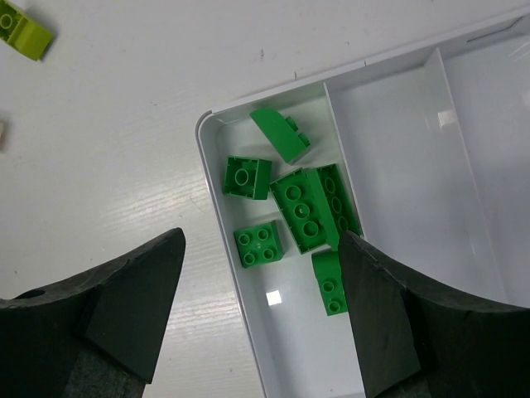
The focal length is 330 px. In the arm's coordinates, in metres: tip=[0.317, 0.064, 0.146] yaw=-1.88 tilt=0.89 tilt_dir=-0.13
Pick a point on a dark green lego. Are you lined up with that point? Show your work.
Dark green lego: pixel (258, 242)
Going straight down, the gripper lands at: (297, 219)
Error right in the picture ≈ -0.030 m
Error up in the picture ≈ -0.018 m
Picture right, in the arm's axes = (cos(yaw), sin(yaw)) = (cos(-1.88), sin(-1.88)) = (-0.304, -0.953)
Picture up, in the arm's axes = (-sin(yaw), cos(yaw)) = (0.953, -0.304)
Move = error right · picture right + error up · picture up = -0.030 · (-0.304, -0.953) + (-0.018) · (0.953, -0.304) = (-0.008, 0.034) m
Target = tip + move = (0.317, 0.064) + (-0.008, 0.034) = (0.309, 0.098) m
Length of the move = √((-0.008)² + 0.034²) = 0.035 m
Lined up (within 0.02 m)? 0.035 ≥ 0.02, so no
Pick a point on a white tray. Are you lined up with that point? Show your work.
White tray: pixel (422, 123)
Going straight down, the gripper lands at: (297, 219)
Error right in the picture ≈ 0.097 m
Error up in the picture ≈ 0.076 m
Picture right, in the arm's axes = (cos(yaw), sin(yaw)) = (cos(-1.88), sin(-1.88)) = (-0.304, -0.953)
Picture up, in the arm's axes = (-sin(yaw), cos(yaw)) = (0.953, -0.304)
Move = error right · picture right + error up · picture up = 0.097 · (-0.304, -0.953) + 0.076 · (0.953, -0.304) = (0.043, -0.116) m
Target = tip + move = (0.317, 0.064) + (0.043, -0.116) = (0.360, -0.052) m
Length of the move = √(0.043² + (-0.116)²) = 0.124 m
Lined up (within 0.02 m)? 0.124 ≥ 0.02, so no
